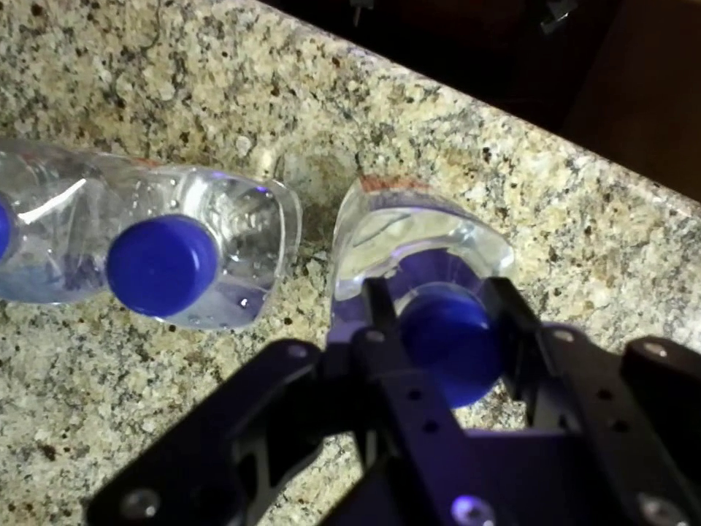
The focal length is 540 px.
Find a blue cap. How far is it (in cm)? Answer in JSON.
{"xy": [450, 348], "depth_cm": 15.1}
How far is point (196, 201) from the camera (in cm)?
20.2
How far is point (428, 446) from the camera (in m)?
0.083
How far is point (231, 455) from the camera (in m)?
0.089
